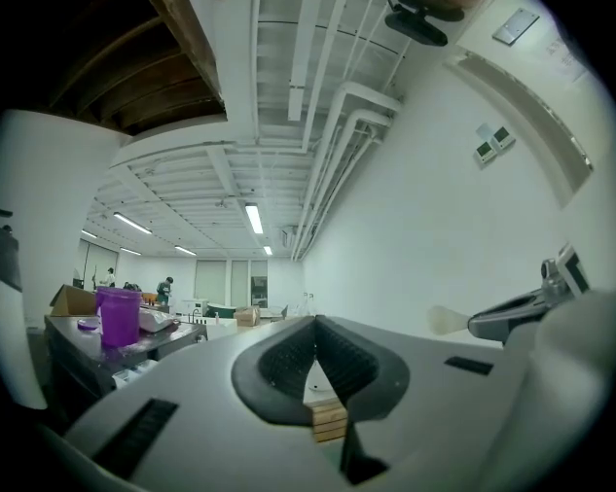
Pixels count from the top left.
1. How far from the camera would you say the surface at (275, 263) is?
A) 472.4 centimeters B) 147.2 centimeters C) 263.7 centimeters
A
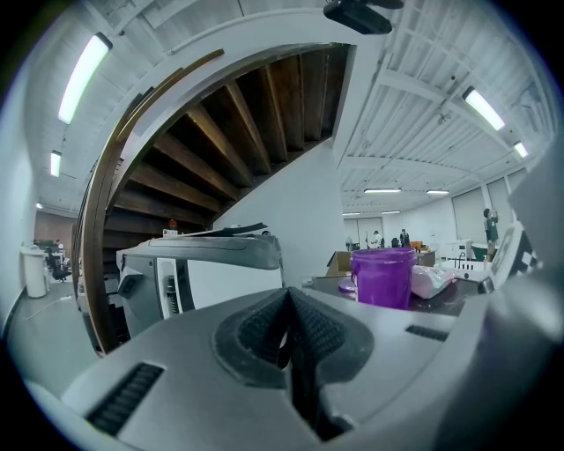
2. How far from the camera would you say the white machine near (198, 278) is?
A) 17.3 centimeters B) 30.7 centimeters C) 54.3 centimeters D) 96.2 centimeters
B
